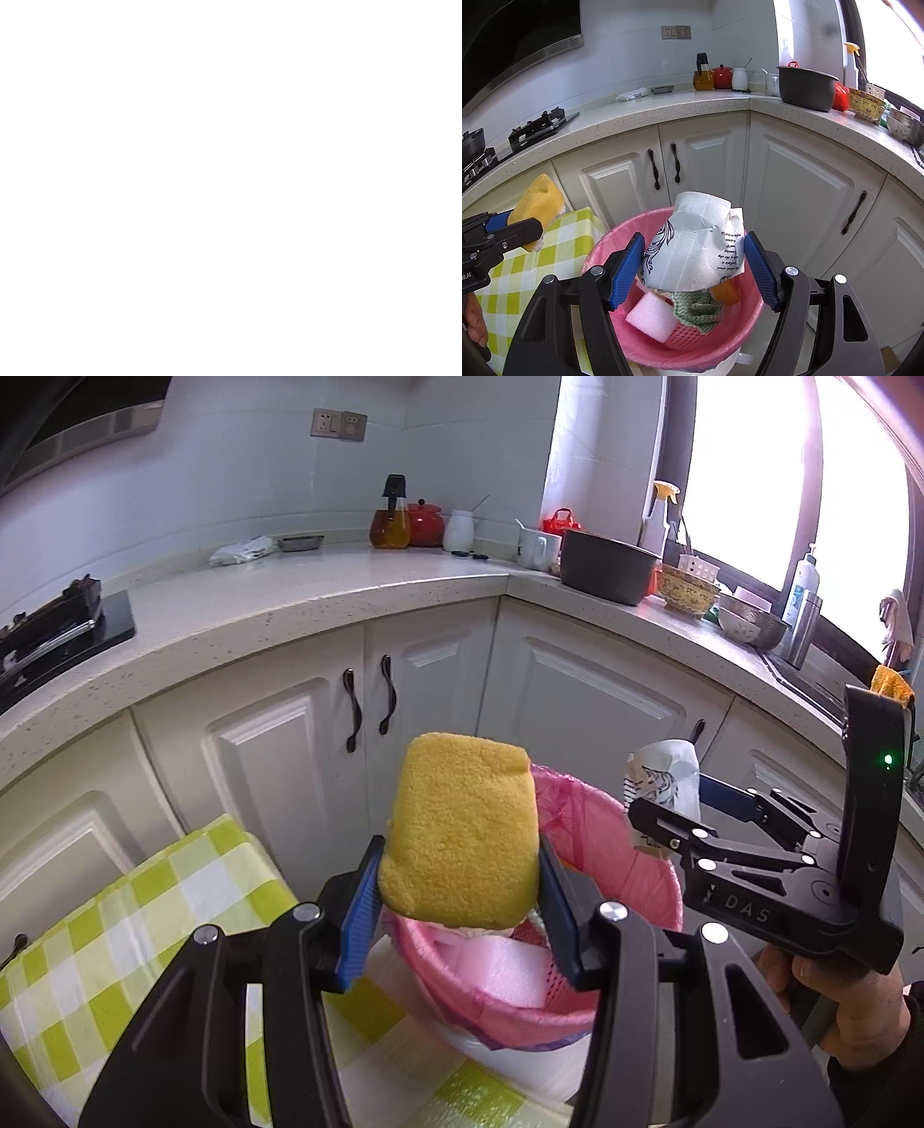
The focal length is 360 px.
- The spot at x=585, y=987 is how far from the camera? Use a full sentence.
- Seen from the camera, the spot at x=585, y=987 lies at a depth of 65mm.
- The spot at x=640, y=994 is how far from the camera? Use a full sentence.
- Seen from the camera, the spot at x=640, y=994 lies at a depth of 50mm.
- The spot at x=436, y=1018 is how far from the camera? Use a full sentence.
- Seen from the camera, the spot at x=436, y=1018 lies at a depth of 233mm.
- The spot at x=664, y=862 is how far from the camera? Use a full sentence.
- Seen from the camera, the spot at x=664, y=862 lies at a depth of 271mm.
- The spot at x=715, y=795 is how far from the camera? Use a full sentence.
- Seen from the camera, the spot at x=715, y=795 lies at a depth of 194mm.
